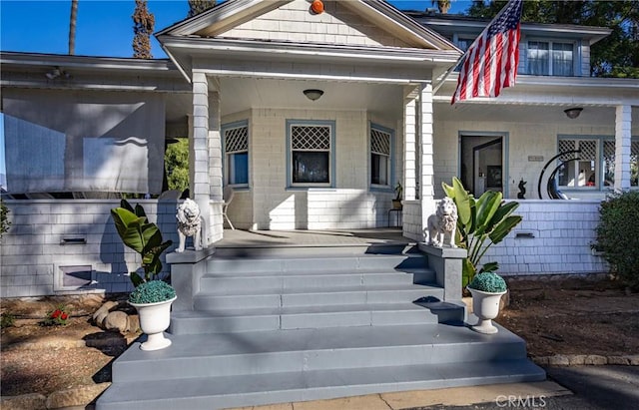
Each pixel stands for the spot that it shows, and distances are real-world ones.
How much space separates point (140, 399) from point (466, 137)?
875cm

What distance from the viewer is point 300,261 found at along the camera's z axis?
4477 mm

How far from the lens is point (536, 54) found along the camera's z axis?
9281mm

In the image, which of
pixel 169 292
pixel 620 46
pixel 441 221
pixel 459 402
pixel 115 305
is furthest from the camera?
pixel 620 46

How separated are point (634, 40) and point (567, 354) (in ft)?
51.7

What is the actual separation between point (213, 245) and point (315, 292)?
166cm

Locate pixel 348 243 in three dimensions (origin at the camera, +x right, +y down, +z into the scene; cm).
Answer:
(42, 56, 497)

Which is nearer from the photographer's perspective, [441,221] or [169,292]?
[169,292]

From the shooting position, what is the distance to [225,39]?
14.8 feet

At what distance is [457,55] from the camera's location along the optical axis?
16.2ft

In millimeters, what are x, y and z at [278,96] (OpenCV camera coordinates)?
(-796, -2090, 6637)

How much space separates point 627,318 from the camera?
469cm

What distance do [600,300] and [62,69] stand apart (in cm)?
939

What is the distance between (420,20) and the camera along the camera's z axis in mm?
8672

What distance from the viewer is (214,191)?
5.77 m

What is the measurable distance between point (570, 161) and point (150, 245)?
9941mm

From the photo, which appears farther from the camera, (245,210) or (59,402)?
(245,210)

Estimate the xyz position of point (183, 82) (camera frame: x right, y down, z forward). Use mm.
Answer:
(-2311, -2082, 5859)

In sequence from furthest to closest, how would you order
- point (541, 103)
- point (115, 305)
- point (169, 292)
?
point (541, 103)
point (115, 305)
point (169, 292)

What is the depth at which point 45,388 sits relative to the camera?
3121mm

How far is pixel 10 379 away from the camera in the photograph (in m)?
3.32

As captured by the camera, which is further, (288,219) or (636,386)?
(288,219)

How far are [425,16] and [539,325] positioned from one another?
7900mm
